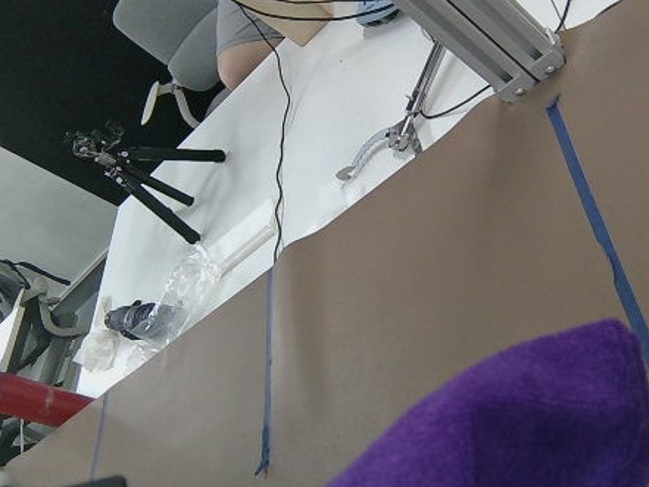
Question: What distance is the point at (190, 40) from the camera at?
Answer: 2330 mm.

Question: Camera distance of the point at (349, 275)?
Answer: 711 mm.

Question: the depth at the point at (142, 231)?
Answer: 1540 mm.

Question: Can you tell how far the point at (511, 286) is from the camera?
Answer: 536 mm.

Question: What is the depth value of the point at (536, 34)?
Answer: 555 mm.

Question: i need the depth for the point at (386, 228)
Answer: 693 mm.

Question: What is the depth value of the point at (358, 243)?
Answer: 721 mm.

